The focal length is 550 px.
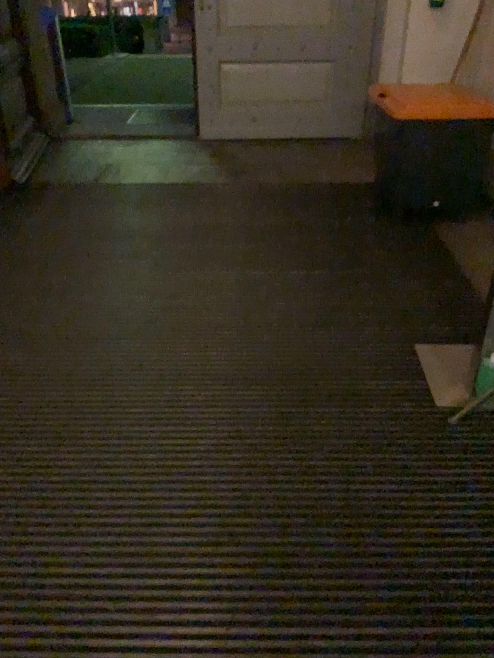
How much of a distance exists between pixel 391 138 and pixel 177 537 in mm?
2576

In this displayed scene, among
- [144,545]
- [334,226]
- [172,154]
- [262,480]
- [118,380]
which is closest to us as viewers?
[144,545]

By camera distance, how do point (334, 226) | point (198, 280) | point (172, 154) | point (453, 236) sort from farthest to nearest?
point (172, 154) → point (334, 226) → point (453, 236) → point (198, 280)

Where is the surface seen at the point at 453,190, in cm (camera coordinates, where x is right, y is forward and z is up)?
(122, 326, 78)

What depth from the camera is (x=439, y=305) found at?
2.67 meters

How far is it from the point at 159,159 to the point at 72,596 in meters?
3.99

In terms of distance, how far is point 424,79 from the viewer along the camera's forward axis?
4.16 meters

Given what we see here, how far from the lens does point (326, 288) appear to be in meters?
2.85

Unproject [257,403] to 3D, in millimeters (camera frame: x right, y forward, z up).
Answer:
(43, 2080, -308)

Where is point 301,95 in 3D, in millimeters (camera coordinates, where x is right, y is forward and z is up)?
(490, 4906, 2019)

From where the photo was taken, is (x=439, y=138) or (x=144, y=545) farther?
(x=439, y=138)

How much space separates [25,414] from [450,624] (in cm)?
154

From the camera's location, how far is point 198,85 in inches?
194

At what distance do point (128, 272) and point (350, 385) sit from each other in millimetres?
1439

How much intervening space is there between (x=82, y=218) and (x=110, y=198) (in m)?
0.40

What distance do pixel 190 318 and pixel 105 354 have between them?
45cm

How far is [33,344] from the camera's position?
7.97 ft

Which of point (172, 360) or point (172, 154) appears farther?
point (172, 154)

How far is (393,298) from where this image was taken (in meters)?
2.75

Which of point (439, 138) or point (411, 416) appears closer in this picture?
point (411, 416)

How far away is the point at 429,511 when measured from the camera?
165 centimetres

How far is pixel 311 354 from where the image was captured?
2344 mm

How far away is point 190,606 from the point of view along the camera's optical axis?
1.40 meters
